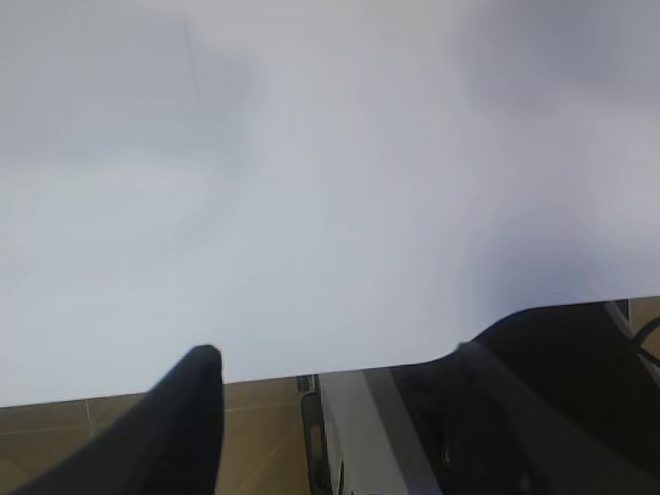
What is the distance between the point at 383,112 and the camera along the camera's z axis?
0.294 metres

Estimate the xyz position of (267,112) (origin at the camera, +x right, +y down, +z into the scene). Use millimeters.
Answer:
(-30, -65, 288)

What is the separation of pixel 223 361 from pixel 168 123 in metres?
0.124

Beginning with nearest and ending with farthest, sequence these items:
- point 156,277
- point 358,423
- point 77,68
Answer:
point 77,68
point 156,277
point 358,423

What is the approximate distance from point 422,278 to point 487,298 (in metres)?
0.037

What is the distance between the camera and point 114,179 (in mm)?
288

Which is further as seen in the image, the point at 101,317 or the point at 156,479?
the point at 101,317

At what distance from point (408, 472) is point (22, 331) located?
44.3cm

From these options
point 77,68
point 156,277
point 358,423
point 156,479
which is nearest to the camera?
point 156,479

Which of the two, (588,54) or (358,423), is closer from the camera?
(588,54)

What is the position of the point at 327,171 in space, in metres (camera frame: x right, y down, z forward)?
(-0.001, -0.038, 0.297)

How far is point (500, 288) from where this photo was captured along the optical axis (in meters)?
0.319

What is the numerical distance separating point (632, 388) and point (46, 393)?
21.63 inches

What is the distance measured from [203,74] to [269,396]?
0.995 metres

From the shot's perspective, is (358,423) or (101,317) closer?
(101,317)

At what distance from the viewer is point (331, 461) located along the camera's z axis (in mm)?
926

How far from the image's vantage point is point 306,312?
312 millimetres

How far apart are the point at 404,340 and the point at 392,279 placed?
0.034 m

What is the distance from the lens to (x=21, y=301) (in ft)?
0.973

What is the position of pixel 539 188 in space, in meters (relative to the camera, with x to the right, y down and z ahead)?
(0.108, -0.031, 0.310)

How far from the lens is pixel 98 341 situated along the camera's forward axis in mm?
305

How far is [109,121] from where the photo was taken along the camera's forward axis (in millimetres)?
282

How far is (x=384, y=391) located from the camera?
2.433 ft
